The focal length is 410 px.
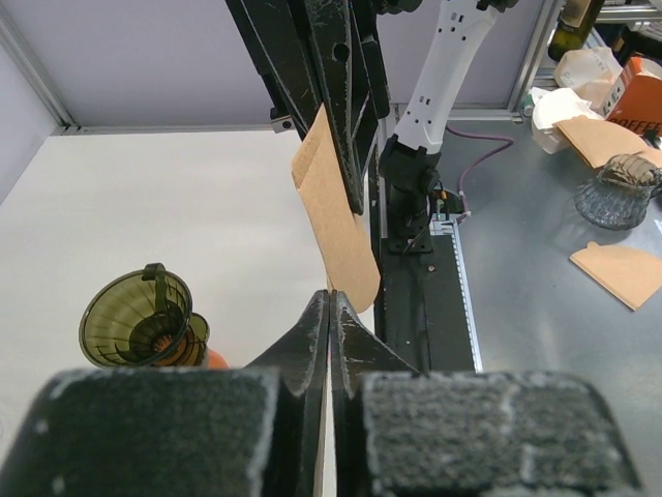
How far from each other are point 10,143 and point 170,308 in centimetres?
66.7

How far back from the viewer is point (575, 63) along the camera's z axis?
873mm

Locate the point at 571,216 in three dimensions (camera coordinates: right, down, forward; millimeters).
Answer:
(409, -60, 693)

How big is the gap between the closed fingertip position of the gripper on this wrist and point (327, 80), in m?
0.12

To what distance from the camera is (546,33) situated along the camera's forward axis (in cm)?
74.3

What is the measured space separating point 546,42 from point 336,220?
0.81m

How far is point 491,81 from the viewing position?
0.84m

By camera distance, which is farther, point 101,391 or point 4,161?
point 4,161

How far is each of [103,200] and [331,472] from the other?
2.654 ft

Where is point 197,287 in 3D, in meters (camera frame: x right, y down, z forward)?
(-0.217, 0.056, 0.637)

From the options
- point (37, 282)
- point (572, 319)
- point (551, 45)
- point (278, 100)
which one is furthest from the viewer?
point (551, 45)

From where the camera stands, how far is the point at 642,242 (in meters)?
0.66

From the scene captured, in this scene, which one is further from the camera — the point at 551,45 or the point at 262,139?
the point at 551,45

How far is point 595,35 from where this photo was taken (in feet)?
3.45

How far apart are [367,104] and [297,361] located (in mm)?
198

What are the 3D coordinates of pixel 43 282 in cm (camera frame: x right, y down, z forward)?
(-47.6, 5.0, 65.5)

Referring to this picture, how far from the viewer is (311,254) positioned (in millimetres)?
666

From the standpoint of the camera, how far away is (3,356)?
58.1 centimetres

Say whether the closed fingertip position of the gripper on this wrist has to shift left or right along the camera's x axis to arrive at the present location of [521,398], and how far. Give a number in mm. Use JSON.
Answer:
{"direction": "right", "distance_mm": 17}

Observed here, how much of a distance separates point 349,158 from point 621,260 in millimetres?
622

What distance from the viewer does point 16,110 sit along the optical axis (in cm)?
81.9

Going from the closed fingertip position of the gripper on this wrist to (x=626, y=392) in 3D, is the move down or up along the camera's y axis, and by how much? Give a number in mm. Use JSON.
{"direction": "down", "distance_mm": 165}

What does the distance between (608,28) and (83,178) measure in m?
1.43

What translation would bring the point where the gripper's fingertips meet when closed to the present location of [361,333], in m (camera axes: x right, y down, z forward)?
(0.009, 0.003, -0.048)

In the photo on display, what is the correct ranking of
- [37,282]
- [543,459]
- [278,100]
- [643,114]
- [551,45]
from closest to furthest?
[543,459]
[278,100]
[37,282]
[643,114]
[551,45]

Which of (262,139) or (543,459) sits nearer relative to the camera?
(543,459)

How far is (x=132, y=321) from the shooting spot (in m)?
0.42
